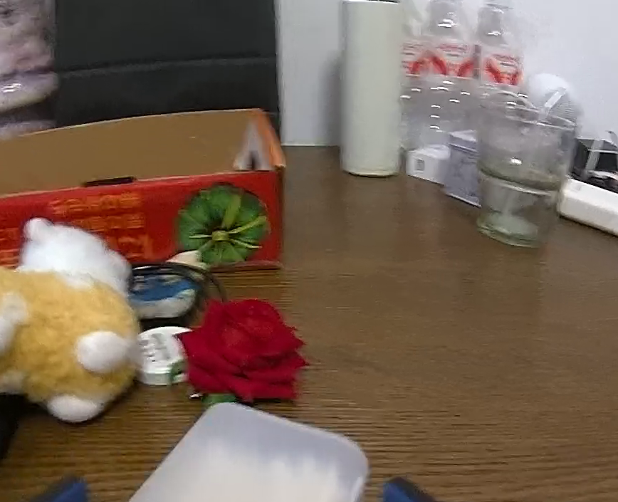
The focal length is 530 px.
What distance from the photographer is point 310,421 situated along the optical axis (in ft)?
0.730

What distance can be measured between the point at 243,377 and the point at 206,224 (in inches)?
5.19

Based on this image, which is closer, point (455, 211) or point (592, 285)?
point (592, 285)

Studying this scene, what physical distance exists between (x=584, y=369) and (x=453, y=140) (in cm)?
28.7

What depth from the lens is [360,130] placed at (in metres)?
0.538

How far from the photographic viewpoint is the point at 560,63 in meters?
0.632

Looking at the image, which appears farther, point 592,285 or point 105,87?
point 105,87

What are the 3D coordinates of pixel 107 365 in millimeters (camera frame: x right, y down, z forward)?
(-81, 45, 198)

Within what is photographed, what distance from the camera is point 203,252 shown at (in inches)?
13.20

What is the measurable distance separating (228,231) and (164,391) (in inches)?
4.88

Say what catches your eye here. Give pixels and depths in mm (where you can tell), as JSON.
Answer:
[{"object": "glass", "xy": [520, 179]}, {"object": "thermos", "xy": [370, 72], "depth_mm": 511}]

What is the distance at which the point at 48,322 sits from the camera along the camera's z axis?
0.622 ft

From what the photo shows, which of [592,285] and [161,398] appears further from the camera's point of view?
[592,285]

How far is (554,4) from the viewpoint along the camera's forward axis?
0.599m

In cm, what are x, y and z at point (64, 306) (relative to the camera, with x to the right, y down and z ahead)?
(-9.8, 2.0, 19.6)

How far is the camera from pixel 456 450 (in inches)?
8.20

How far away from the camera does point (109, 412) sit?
22.1cm

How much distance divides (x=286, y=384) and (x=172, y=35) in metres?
0.439
